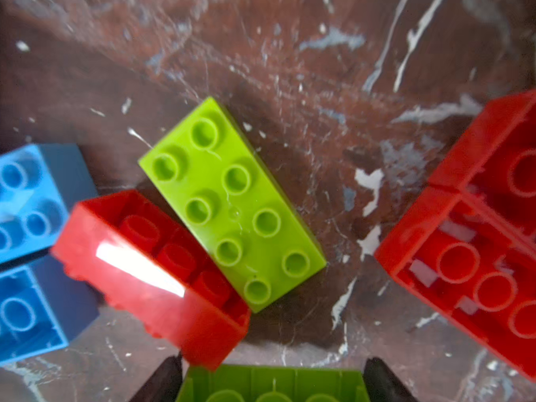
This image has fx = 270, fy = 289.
Compared with the lime green lego @ (203, 166), does the red lego @ (121, 247) have more room between it and the photo's bottom edge?
(A) yes
(B) no
Answer:
B
If every pixel's x is replaced by the image width minus x, which side of the red lego @ (121, 247) does the lime green lego @ (203, 166) land on, right or left?
(A) left
(B) right
Answer:
A
If someone meant to list the lime green lego @ (203, 166) and the red lego @ (121, 247) from right to left but mistakenly went left to right, which would they name first, the lime green lego @ (203, 166) or the red lego @ (121, 247)?
(A) the red lego
(B) the lime green lego
Answer:
A
Which of the red lego @ (121, 247) or the lime green lego @ (203, 166) would a wiper moving upward from the image's bottom border reach sooner?
(A) the lime green lego
(B) the red lego
Answer:
B
